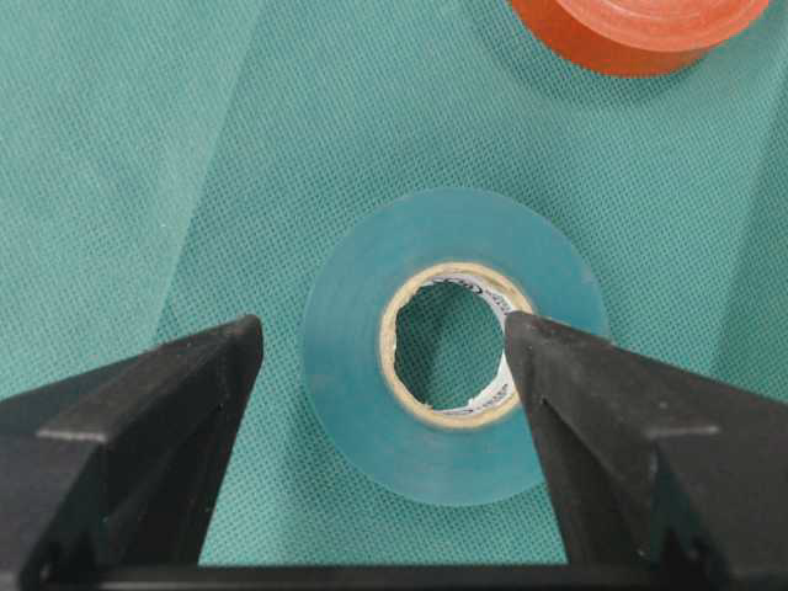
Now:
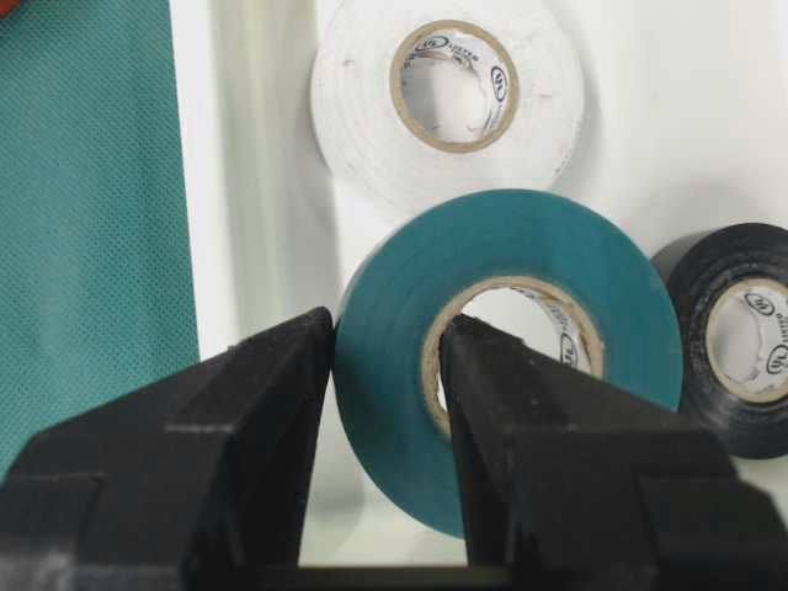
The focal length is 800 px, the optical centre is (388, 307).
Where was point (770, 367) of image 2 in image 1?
out of view
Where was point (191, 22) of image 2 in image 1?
out of view
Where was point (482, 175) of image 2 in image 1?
out of view
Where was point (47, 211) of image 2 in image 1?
[642, 268]
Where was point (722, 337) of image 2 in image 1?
out of view
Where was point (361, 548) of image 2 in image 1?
out of view
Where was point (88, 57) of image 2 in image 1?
[725, 134]
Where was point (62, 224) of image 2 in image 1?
[651, 286]
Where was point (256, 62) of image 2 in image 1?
out of view
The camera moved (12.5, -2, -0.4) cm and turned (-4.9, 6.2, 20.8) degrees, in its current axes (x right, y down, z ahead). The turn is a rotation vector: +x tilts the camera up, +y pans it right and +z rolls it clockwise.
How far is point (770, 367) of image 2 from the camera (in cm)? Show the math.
In image 1: out of view, so can't triangulate
Depth by eye ~ 25.0 cm
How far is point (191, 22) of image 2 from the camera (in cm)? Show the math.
In image 1: out of view, so can't triangulate
Depth by eye ~ 18.3 cm
